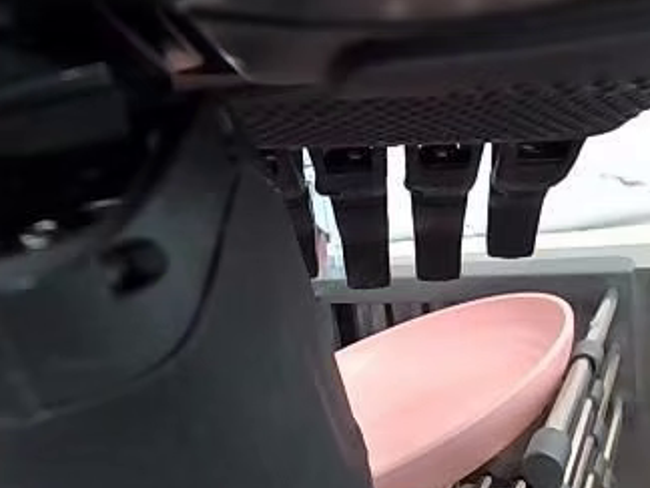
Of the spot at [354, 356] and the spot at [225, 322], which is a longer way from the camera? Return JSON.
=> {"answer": "spot at [354, 356]"}
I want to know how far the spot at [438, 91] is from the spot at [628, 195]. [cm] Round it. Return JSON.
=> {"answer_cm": 45}
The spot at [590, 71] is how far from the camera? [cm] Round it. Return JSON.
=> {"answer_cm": 6}
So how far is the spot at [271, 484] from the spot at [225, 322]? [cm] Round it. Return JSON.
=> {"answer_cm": 2}
